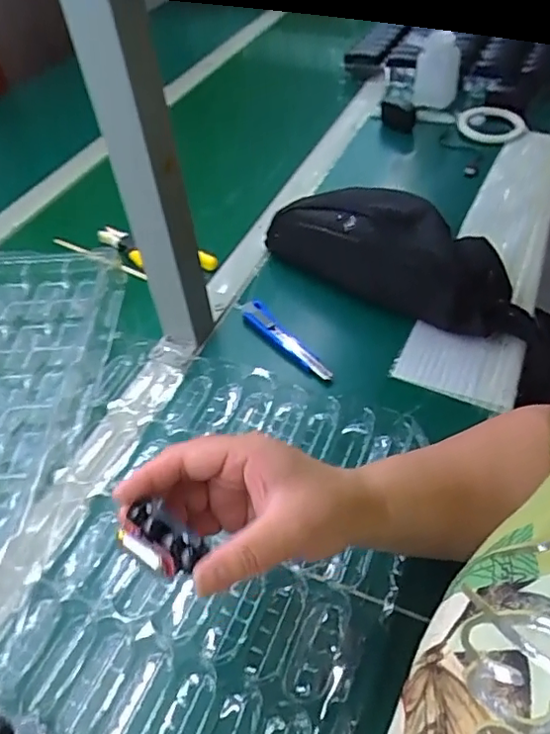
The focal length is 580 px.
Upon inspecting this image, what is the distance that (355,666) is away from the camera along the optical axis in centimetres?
37.0

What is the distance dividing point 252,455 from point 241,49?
1.02 m

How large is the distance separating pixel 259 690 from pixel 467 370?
12.89 inches

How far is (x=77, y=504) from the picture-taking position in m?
0.47

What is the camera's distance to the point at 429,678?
287 millimetres

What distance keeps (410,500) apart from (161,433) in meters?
0.24

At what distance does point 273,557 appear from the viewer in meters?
0.30

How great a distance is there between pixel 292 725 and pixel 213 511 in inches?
5.59

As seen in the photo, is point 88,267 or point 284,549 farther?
point 88,267

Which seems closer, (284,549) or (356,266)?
(284,549)

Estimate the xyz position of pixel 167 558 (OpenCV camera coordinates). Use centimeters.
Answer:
(-5.4, 9.7, 29.2)

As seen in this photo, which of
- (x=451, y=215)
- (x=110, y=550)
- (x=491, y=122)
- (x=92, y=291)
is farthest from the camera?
(x=491, y=122)

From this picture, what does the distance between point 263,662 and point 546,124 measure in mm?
787

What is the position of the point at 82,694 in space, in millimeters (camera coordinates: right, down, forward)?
(-127, 216, 381)

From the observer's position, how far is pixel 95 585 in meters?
0.43

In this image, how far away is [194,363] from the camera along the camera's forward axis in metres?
0.55

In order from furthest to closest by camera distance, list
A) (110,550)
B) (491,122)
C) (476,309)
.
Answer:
(491,122), (476,309), (110,550)

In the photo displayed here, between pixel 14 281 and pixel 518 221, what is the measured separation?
1.921 feet

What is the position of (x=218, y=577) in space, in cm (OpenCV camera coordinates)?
(-2.8, 10.5, 28.9)

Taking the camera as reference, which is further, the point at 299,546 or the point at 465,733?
the point at 299,546

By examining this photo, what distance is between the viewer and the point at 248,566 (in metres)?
0.29

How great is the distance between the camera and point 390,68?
94.1 centimetres

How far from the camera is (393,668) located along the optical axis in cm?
38.3
